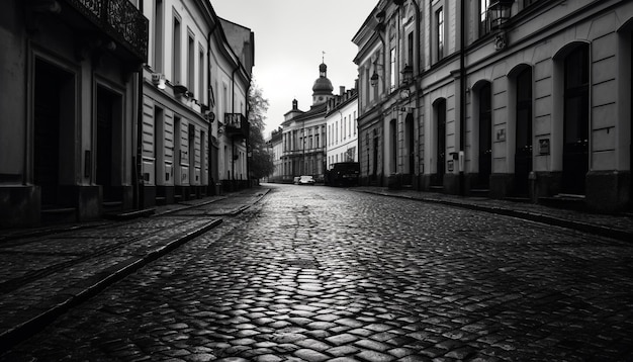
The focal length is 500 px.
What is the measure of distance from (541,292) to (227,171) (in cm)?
2923

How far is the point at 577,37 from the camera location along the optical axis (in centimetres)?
1230

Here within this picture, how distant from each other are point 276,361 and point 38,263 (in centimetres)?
371

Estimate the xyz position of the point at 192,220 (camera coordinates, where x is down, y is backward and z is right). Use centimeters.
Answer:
(83, -1042, -256)

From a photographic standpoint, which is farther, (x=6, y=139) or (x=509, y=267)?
(x=6, y=139)

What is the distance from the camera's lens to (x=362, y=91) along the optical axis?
138 ft

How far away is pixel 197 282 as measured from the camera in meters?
4.92

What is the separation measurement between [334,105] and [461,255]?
2468 inches

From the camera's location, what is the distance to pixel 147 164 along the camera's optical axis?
1528 cm

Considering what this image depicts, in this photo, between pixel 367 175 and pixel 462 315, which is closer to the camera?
pixel 462 315

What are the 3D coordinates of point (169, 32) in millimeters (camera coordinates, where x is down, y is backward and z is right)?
(-5168, -17562, -5133)

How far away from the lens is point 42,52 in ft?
30.6

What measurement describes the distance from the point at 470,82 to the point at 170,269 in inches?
634

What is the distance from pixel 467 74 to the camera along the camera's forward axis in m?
19.4

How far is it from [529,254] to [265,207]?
1005cm

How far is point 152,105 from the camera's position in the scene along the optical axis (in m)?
15.9

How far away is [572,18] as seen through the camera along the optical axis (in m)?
12.5

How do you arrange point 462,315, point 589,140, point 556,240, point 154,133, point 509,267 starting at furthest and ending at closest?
1. point 154,133
2. point 589,140
3. point 556,240
4. point 509,267
5. point 462,315

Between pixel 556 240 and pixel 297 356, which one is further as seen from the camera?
pixel 556 240

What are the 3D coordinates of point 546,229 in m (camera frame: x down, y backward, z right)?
(0.87, -9.12, 4.17)

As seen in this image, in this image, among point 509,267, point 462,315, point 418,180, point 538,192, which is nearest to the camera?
point 462,315

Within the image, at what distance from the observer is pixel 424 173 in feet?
78.9

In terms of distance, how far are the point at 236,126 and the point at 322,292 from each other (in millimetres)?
28636
